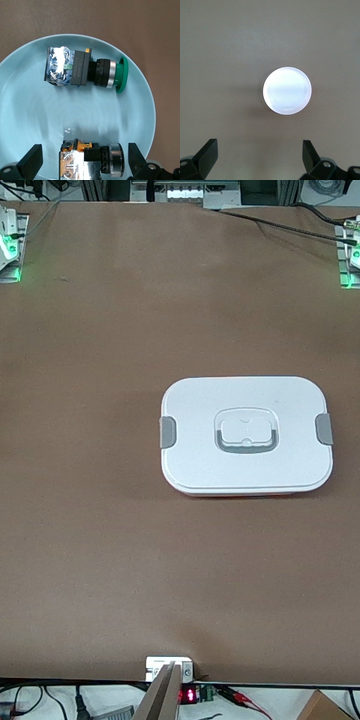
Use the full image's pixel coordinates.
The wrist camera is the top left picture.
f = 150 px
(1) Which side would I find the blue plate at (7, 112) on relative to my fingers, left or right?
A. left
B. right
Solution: A
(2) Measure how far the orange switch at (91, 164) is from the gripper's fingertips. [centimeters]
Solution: 2.1 centimeters.
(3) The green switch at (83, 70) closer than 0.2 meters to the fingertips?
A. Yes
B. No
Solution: A
